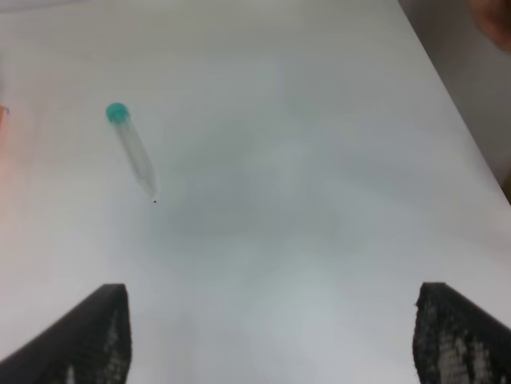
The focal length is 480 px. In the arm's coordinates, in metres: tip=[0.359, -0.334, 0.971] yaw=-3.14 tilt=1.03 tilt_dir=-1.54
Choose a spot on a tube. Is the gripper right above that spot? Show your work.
Tube: at (132, 150)
Spot straight below the gripper: below the image
Offset right in the image ≈ -0.137 m
Offset up in the image ≈ 0.276 m
Image right, in the arm's axes = (cos(yaw), sin(yaw)) = (cos(-3.14), sin(-3.14)) = (-1.000, -0.002)
Image up, in the arm's axes = (-sin(yaw), cos(yaw)) = (0.002, -1.000)
Move = offset right · image right + offset up · image up = -0.137 · (-1.000, -0.002) + 0.276 · (0.002, -1.000) = (0.138, -0.276) m
Goal = tip + move = (0.359, -0.334) + (0.138, -0.276) = (0.497, -0.610) m
Length of the move = √(0.138² + (-0.276)²) = 0.309 m
Lined up (within 0.02 m)? 0.309 ≥ 0.02, so no
